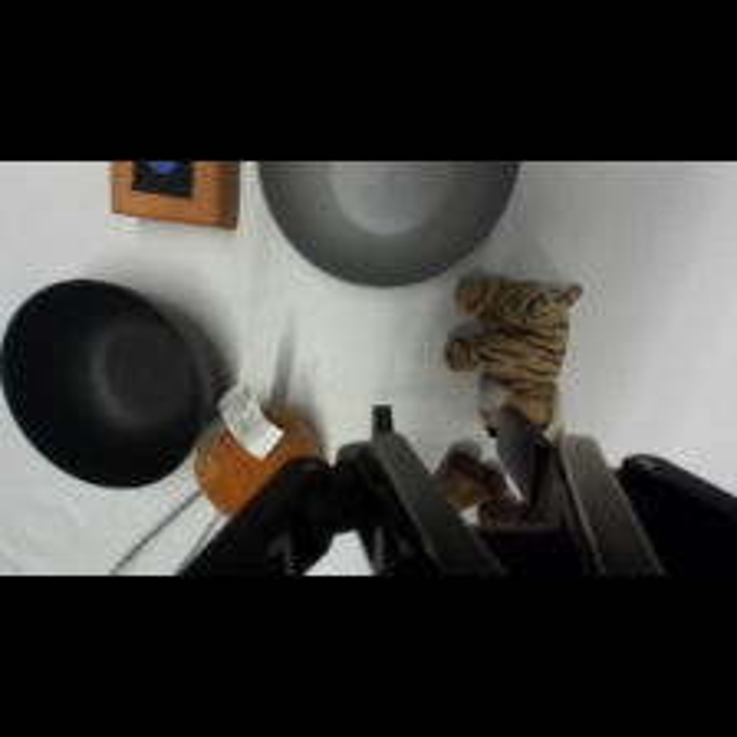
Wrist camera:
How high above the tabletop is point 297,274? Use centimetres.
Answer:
0.0
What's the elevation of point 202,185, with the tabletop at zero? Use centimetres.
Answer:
3.7
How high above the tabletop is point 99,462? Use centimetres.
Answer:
4.3
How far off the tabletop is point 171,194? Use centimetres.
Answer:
3.6
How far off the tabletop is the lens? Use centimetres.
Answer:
35.0
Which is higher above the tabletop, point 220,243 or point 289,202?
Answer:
point 289,202
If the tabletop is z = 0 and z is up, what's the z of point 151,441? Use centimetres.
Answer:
1.8
